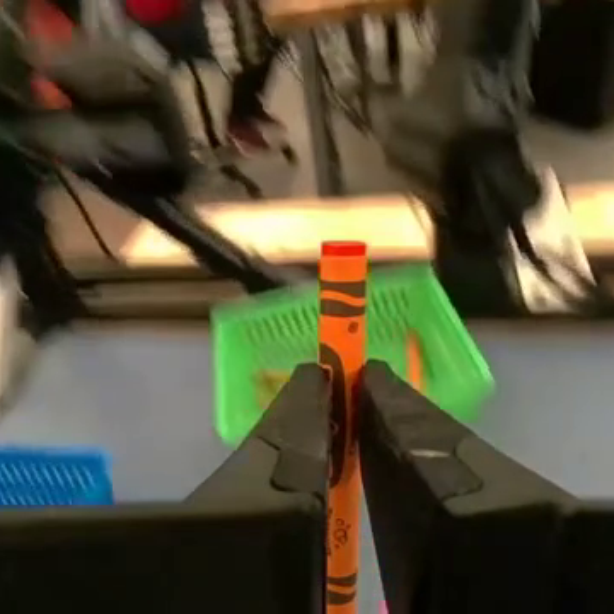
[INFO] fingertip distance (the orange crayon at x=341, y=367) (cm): 1.3
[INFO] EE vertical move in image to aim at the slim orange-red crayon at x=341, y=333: up
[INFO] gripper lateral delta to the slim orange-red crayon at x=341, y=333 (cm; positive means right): -0.1
